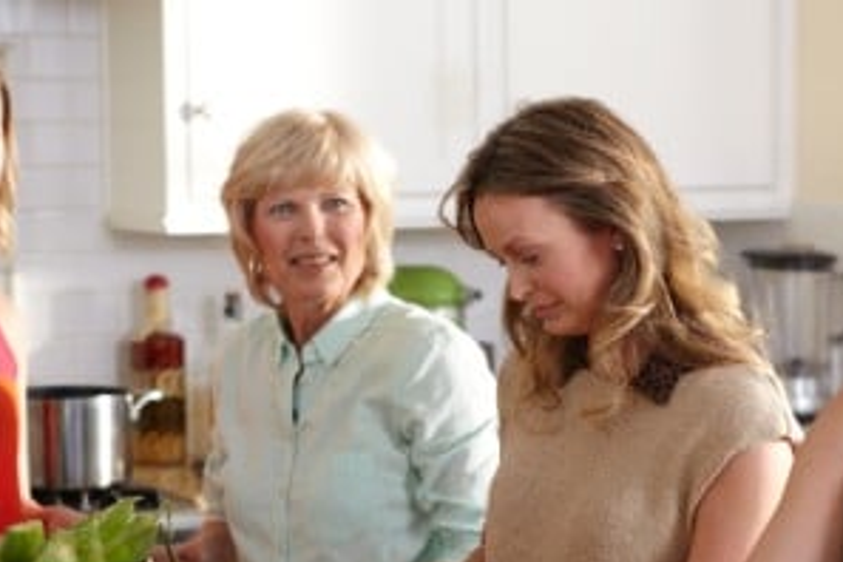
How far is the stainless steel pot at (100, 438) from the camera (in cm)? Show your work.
Endpoints: (28, 397), (165, 397)
True size: about 25.8 cm
Apparent size = 165 - 28 = 137 px
Focal length: about 2780 px
Distance from the camera = focal length * true size / apparent size = 2780 * 25.8 / 137 = 523.5 cm
